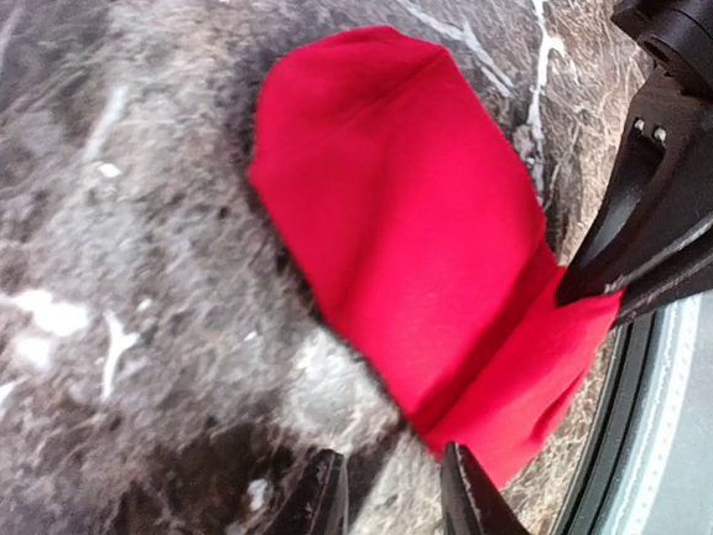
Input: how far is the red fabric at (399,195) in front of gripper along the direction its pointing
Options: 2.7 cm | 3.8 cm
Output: 3.8 cm
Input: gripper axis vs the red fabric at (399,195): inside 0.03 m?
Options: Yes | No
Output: No
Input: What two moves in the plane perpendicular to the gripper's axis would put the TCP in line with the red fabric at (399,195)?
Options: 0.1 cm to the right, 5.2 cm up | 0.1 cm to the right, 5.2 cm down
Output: 0.1 cm to the right, 5.2 cm up
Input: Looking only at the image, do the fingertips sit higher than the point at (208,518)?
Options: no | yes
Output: yes
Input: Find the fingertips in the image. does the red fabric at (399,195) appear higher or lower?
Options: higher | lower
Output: higher
